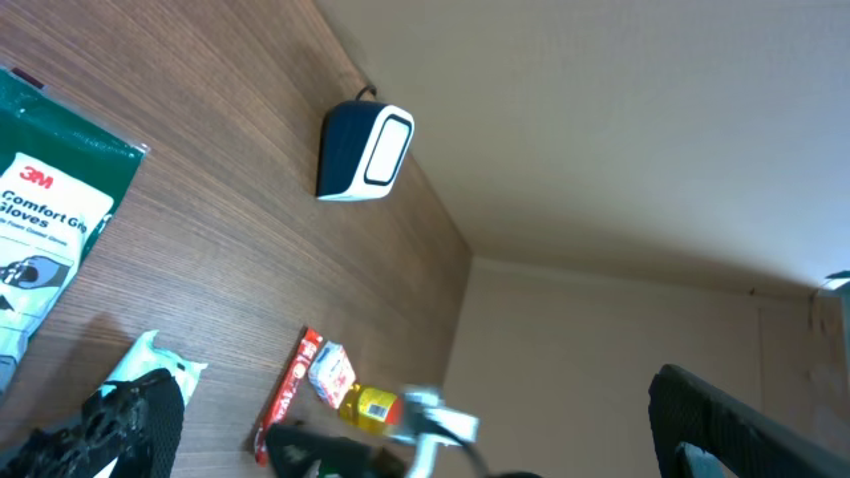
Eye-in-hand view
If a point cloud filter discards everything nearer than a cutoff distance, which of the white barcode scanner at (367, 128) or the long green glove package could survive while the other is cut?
The white barcode scanner.
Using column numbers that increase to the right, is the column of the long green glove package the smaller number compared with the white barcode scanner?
Yes.
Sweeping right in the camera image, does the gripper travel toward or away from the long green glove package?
Away from.
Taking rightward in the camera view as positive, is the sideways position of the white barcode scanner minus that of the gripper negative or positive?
Negative.
